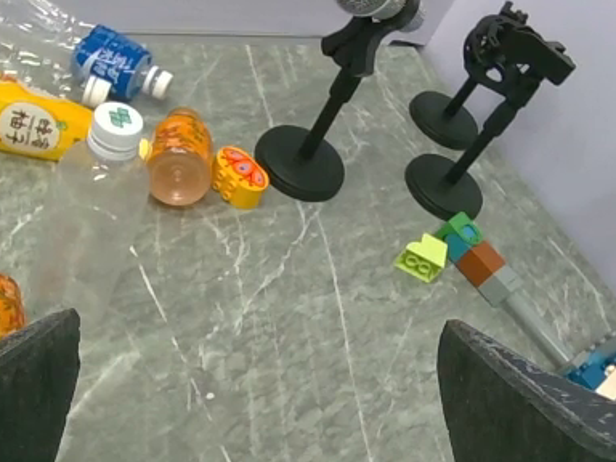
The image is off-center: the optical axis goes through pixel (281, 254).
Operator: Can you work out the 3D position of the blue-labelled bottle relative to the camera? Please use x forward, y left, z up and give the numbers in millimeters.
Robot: (657, 216, 223)
